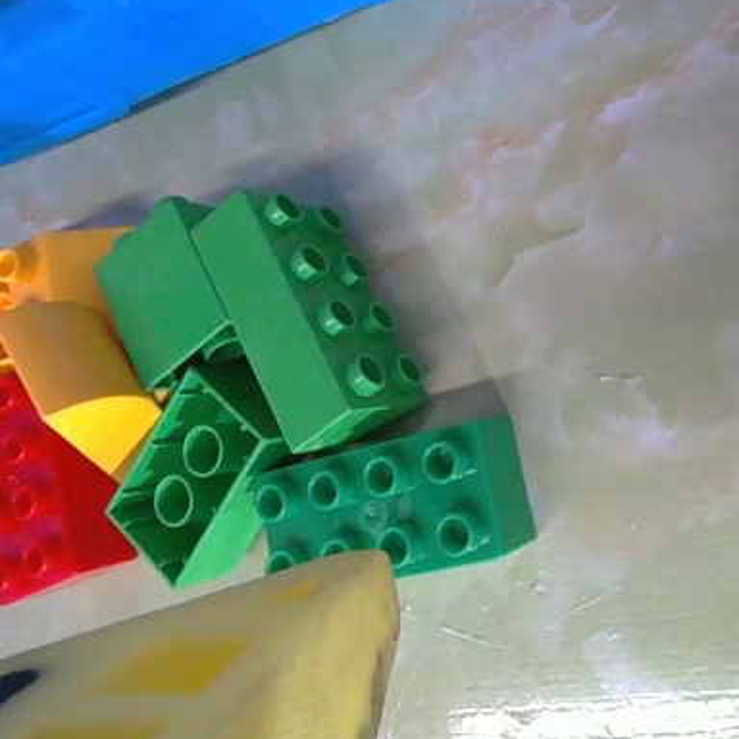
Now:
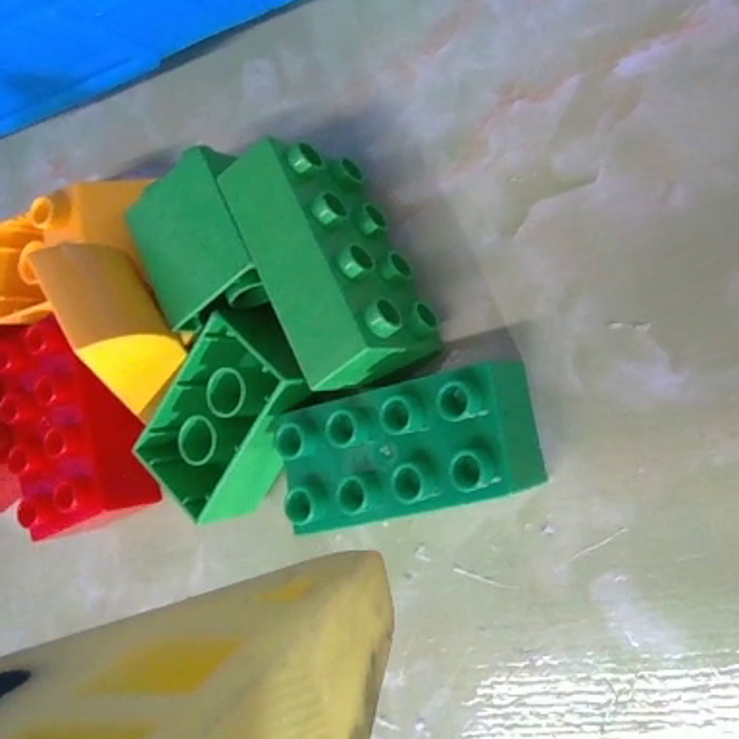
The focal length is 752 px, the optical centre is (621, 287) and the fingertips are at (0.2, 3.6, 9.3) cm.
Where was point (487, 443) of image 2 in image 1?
[475, 504]
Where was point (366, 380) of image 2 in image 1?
[349, 438]
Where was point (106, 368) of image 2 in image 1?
[77, 430]
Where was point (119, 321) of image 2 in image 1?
[89, 381]
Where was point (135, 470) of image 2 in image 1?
[109, 531]
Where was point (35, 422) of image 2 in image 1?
[3, 481]
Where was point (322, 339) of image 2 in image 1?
[302, 399]
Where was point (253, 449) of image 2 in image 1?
[232, 509]
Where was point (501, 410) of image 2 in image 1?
[488, 468]
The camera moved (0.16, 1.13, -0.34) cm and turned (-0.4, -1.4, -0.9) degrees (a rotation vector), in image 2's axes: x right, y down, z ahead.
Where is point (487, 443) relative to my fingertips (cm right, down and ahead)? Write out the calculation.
Same point in image 1: (475, 504)
Lens distortion: small
Without the rotation = (475, 504) rotated by (0.4, 1.4, 0.9) degrees = (491, 495)
Shift in y = 495 - 443 = 52 px
Pixels from centre = 495 - 287 = 208 px
Depth = (focal length × move down - pixels from centre × move ahead) / shift = (752 × 1.13 - 208 × (-0.34)) / 52 = (849.76 - (-70.72)) / 52 = 920.48 / 52 = 17.7 cm
Right of the camera = (x - centre x) × depth / focal length = (487 - 621) × 17.7 / 752 = -3.2 cm
Down from the camera = (y - centre y) × depth / focal length = (443 - 287) × 17.7 / 752 = 3.7 cm
Offset = (right, down, depth) - fingertips = (-3.2, 3.7, 17.7) - (0.2, 3.6, 9.3) = (-3.4, 0.1, 8.4) cm
Is that point where the fingertips would close? no
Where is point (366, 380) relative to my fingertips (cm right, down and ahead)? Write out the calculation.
Same point in image 1: (349, 438)
Lens distortion: small
Without the rotation = (349, 438) rotated by (0.4, 1.4, 0.9) degrees = (368, 427)
Shift in y = 427 - 380 = 47 px
Pixels from centre = 427 - 287 = 140 px
Depth = (focal length × move down - pixels from centre × move ahead) / shift = (752 × 1.13 - 140 × (-0.34)) / 47 = (849.76 - (-47.6)) / 47 = 897.36 / 47 = 19.1 cm
Right of the camera = (x - centre x) × depth / focal length = (366 - 621) × 19.1 / 752 = -6.5 cm
Down from the camera = (y - centre y) × depth / focal length = (380 - 287) × 19.1 / 752 = 2.4 cm
Offset = (right, down, depth) - fingertips = (-6.5, 2.4, 19.1) - (0.2, 3.6, 9.3) = (-6.7, -1.2, 9.8) cm
Is that point where the fingertips would close? no
